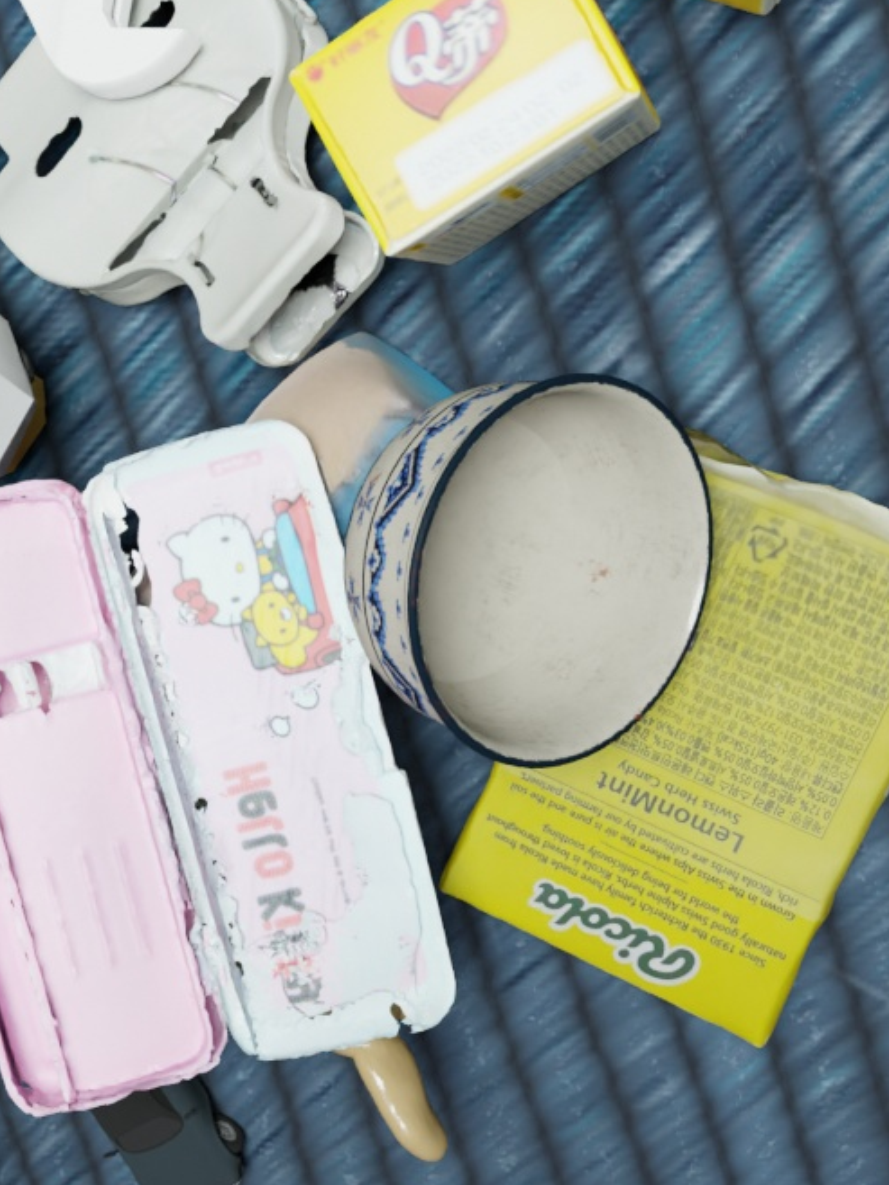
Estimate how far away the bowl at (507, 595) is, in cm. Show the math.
Edge pixels: (531, 380), (531, 767)
Physical size ~ 11.7 cm
Apparent size = 767 - 380 = 387 px
Focal length ~ 1650 px
Distance = focal length * physical size / apparent size = 1650 * 11.7 / 387 = 49.9 cm
